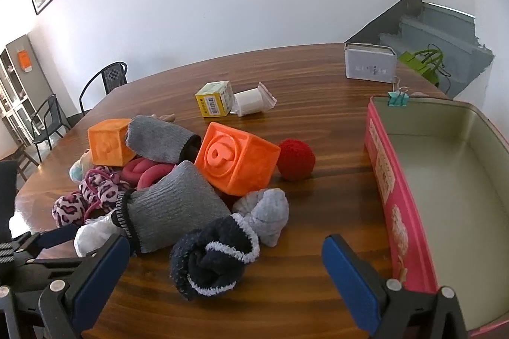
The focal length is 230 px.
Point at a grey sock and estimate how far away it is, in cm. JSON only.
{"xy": [159, 141], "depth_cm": 24.6}
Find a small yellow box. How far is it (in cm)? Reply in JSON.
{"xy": [215, 97], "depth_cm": 34.6}
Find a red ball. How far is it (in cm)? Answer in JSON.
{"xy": [296, 159], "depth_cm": 21.1}
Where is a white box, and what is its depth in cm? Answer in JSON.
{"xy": [367, 62], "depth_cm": 33.7}
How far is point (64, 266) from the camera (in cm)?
12.8
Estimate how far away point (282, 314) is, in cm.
13.4
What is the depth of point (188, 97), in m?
0.483
